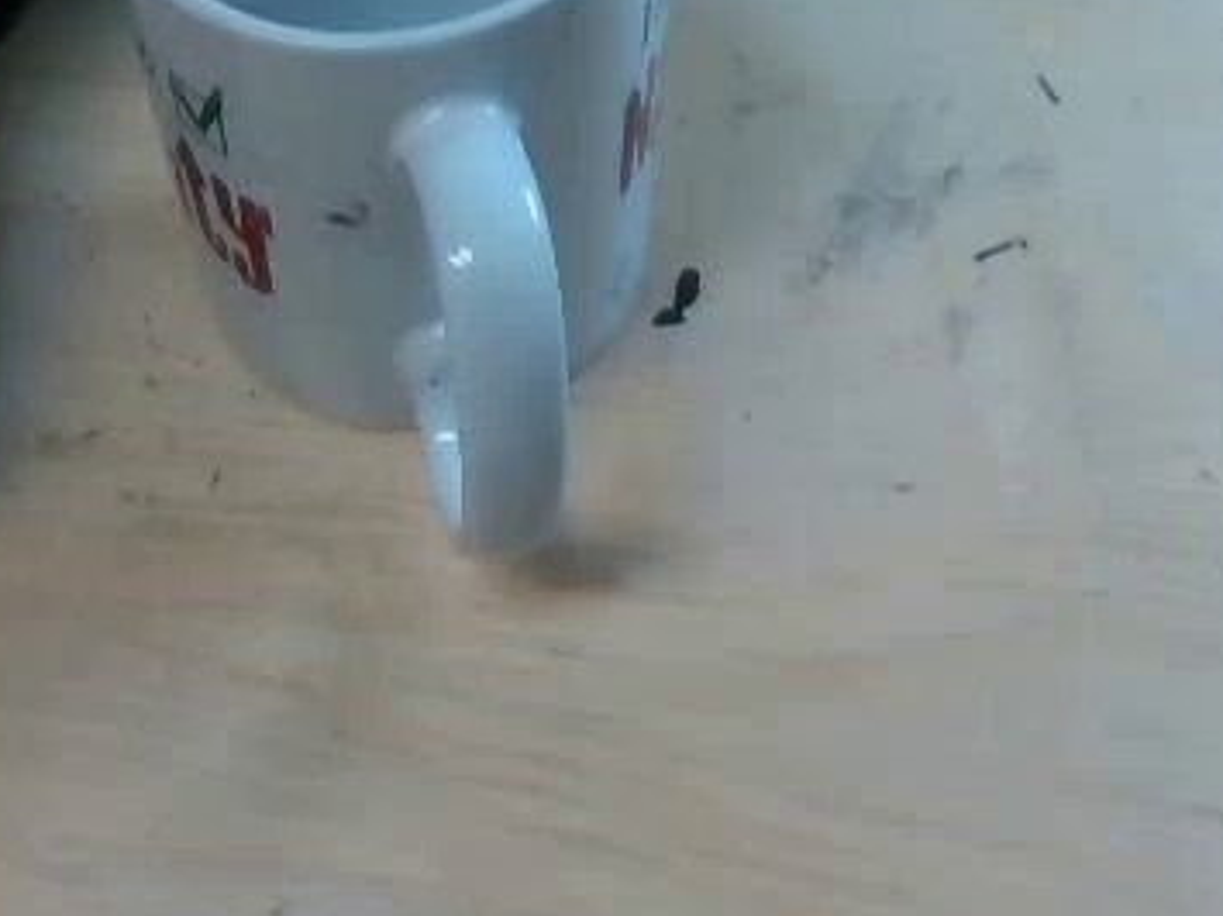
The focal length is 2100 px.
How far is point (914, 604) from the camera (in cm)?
34.5
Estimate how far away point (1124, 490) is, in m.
0.350
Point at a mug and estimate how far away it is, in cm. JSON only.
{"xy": [387, 146], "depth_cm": 30.0}
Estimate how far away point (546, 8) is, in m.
0.285
